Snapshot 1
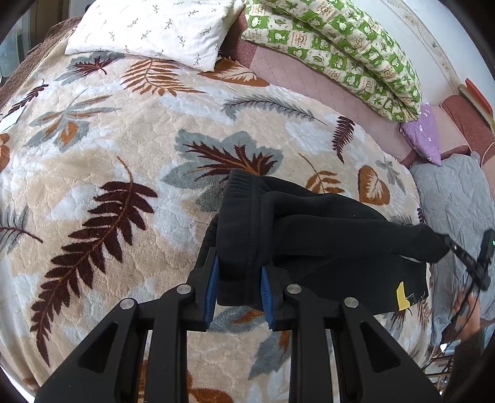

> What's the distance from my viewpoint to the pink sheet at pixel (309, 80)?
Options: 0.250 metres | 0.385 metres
0.385 metres
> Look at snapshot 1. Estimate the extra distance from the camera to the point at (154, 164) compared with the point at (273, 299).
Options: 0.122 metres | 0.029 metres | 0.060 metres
0.122 metres
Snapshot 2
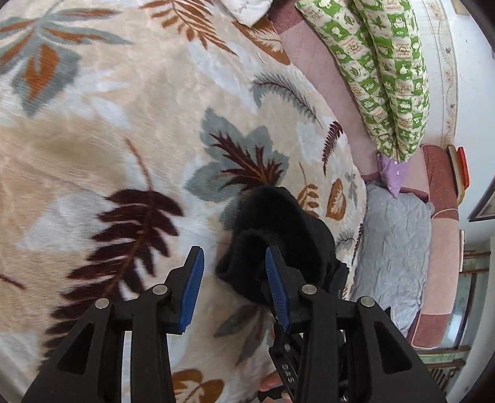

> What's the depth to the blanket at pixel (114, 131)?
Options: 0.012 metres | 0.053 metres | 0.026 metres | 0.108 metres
0.108 metres
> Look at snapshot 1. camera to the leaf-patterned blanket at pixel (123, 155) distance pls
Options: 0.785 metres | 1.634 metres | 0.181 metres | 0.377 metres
0.181 metres
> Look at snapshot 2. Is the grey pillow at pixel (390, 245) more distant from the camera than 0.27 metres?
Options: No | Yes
Yes
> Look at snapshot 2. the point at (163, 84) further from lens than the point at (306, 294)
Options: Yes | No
Yes
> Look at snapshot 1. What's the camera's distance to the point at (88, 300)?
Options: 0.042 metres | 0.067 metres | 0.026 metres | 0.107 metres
0.107 metres
